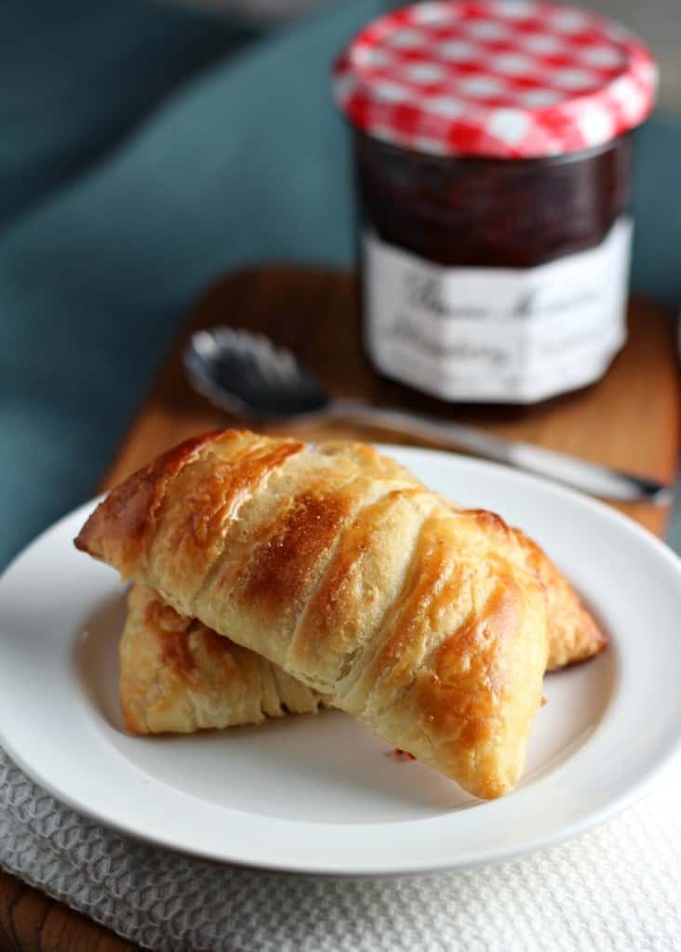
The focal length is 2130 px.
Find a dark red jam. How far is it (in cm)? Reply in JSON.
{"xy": [492, 203], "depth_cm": 55.1}
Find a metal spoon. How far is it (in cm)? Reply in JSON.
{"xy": [302, 396], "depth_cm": 59.6}
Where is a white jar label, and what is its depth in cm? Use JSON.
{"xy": [497, 322], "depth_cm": 56.7}
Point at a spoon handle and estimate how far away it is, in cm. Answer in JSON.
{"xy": [513, 454], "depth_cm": 56.2}
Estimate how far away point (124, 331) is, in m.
0.65
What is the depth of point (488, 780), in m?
0.42
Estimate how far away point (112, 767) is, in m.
0.43
